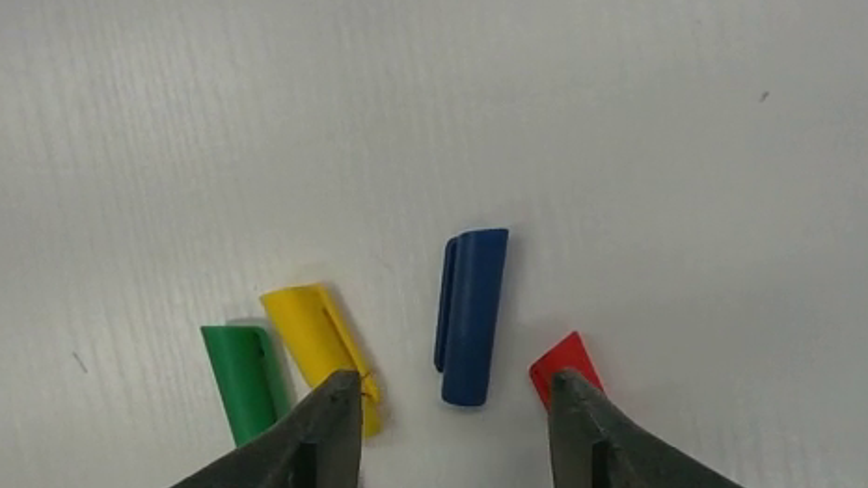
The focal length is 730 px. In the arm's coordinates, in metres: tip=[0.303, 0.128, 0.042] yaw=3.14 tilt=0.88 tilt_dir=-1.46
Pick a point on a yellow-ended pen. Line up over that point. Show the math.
Yellow-ended pen: at (304, 311)
Going straight down, the gripper lands at: (467, 374)
Error right in the image ≈ -0.039 m
Error up in the image ≈ 0.014 m
Image right, in the arm's axes = (cos(yaw), sin(yaw)) = (cos(3.14), sin(3.14)) = (-1.000, 0.002)
Image up, in the arm's axes = (-sin(yaw), cos(yaw)) = (-0.002, -1.000)
Move = error right · image right + error up · image up = -0.039 · (-1.000, 0.002) + 0.014 · (-0.002, -1.000) = (0.039, -0.014) m
Goal = tip + move = (0.303, 0.128) + (0.039, -0.014) = (0.342, 0.114) m
Length of the move = √(0.039² + (-0.014)²) = 0.041 m
Already lined up (within 0.02 m)? 0.041 ≥ 0.02, so no
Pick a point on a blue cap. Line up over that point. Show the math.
Blue cap: at (474, 259)
Going straight down, the gripper lands at: (467, 374)
Error right in the image ≈ 0.002 m
Error up in the image ≈ 0.026 m
Image right, in the arm's axes = (cos(yaw), sin(yaw)) = (cos(3.14), sin(3.14)) = (-1.000, 0.002)
Image up, in the arm's axes = (-sin(yaw), cos(yaw)) = (-0.002, -1.000)
Move = error right · image right + error up · image up = 0.002 · (-1.000, 0.002) + 0.026 · (-0.002, -1.000) = (-0.002, -0.026) m
Goal = tip + move = (0.303, 0.128) + (-0.002, -0.026) = (0.301, 0.102) m
Length of the move = √((-0.002)² + (-0.026)²) = 0.026 m
Already lined up (within 0.02 m)? 0.026 ≥ 0.02, so no
